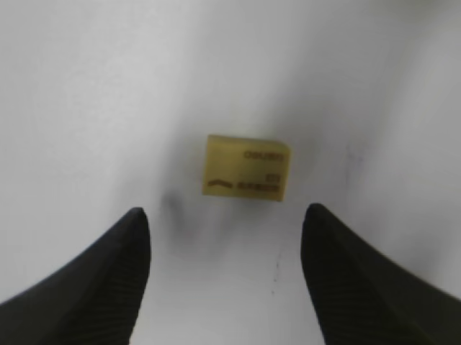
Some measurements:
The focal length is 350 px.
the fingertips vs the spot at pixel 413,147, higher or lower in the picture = lower
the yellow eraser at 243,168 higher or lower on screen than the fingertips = higher
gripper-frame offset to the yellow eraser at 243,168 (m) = right: 0.006, up: 0.017 and forward: 0.016
